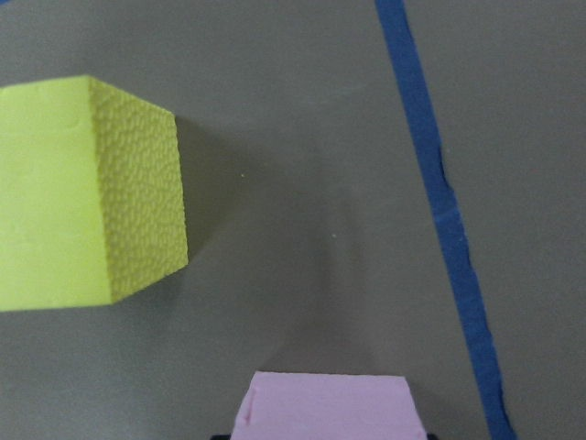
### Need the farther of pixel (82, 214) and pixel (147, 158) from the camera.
Pixel (147, 158)

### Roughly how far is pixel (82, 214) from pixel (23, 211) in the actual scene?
1.6 cm

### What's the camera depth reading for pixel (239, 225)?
16.8 cm

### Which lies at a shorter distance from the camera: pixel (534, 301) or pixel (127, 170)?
Pixel (127, 170)

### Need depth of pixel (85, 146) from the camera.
11.1 cm

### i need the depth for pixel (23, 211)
11.3 cm

